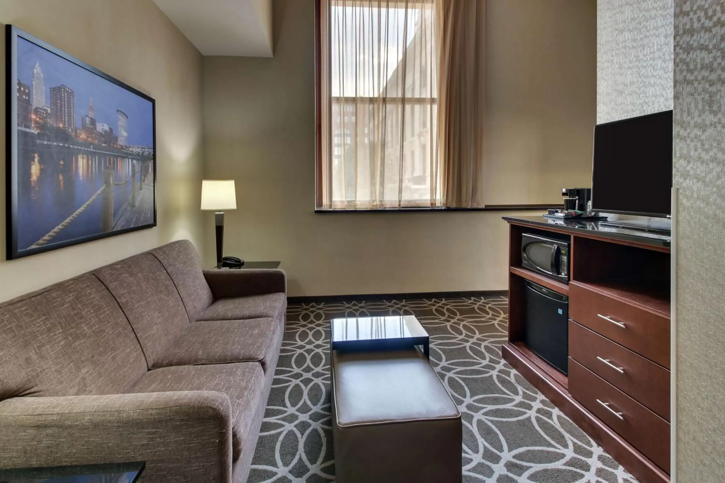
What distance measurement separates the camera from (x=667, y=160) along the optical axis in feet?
5.91

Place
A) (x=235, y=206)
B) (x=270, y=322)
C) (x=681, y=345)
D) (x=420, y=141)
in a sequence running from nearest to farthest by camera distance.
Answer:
(x=681, y=345) < (x=270, y=322) < (x=235, y=206) < (x=420, y=141)

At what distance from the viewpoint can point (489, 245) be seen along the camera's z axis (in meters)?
4.41

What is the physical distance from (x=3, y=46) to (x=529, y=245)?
104 inches

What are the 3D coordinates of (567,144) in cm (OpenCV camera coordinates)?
(222, -106, 441)

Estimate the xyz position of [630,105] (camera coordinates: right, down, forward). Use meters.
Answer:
(1.52, -0.77, 2.31)

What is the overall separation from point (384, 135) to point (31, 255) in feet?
10.2

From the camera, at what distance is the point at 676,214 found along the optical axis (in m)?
1.15

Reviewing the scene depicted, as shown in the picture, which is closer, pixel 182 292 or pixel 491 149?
pixel 182 292

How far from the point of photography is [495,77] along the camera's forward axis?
428 centimetres

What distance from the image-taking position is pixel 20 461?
1076 millimetres

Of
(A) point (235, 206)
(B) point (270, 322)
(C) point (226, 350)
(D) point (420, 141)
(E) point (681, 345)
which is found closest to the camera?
(E) point (681, 345)

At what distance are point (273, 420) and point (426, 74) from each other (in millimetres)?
3480

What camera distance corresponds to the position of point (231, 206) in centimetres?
351

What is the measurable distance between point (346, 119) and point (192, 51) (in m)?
1.51

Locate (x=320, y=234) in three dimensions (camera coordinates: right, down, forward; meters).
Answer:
(-0.44, -0.07, 4.20)

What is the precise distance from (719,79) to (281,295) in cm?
258

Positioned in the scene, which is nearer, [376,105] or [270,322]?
[270,322]

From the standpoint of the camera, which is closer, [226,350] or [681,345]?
[681,345]

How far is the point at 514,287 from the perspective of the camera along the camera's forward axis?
2730mm

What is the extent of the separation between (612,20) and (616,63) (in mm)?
272

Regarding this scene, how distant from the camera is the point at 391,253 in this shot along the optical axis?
431cm

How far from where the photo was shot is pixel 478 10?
13.6 ft
